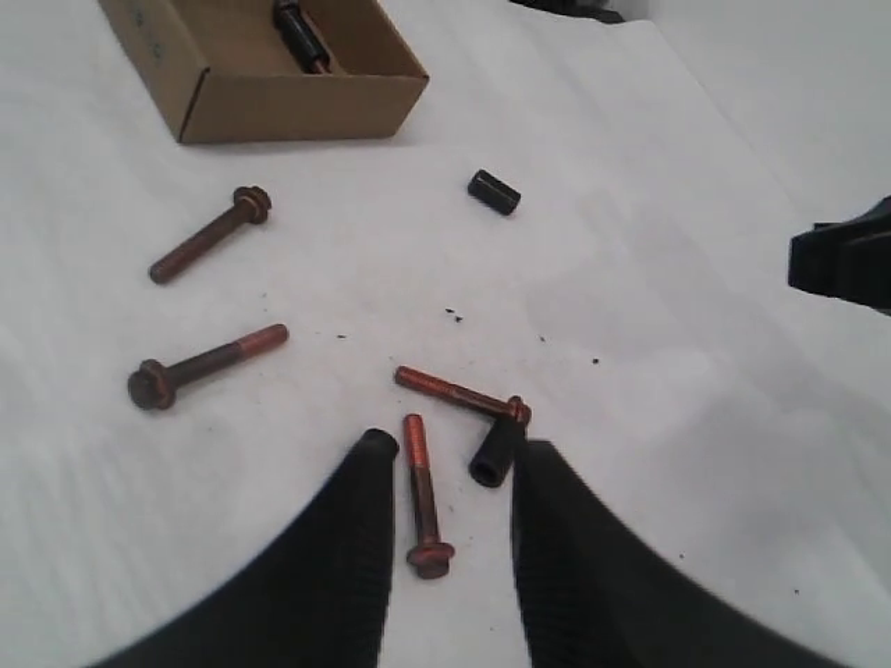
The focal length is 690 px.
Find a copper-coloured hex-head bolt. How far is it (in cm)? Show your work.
Position in the image: (412, 379)
Edge pixels: (394, 377), (531, 414)
Apparent span = sqrt((531 - 394)^2 + (414 - 377)^2) = 142 px
Physical span: about 7.4 cm
Depth = focal length * physical span / apparent span = 690 * 7.4 / 142 = 36.0 cm
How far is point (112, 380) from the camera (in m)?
0.27
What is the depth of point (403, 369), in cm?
34.0
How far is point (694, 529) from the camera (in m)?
0.39
